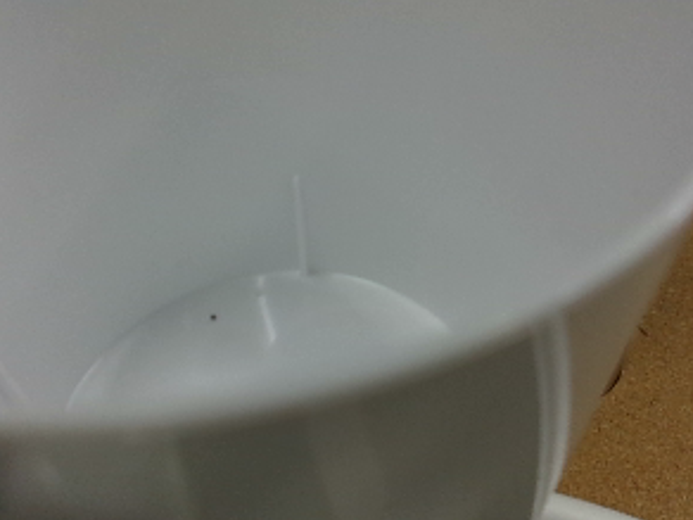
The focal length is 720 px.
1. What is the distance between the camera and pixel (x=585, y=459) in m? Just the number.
0.439
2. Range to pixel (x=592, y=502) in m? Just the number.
0.418
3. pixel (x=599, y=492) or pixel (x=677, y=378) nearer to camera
pixel (x=599, y=492)
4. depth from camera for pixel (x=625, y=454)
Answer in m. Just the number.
0.443
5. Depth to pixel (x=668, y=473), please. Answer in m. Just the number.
0.431
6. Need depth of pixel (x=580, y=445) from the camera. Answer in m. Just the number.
0.447
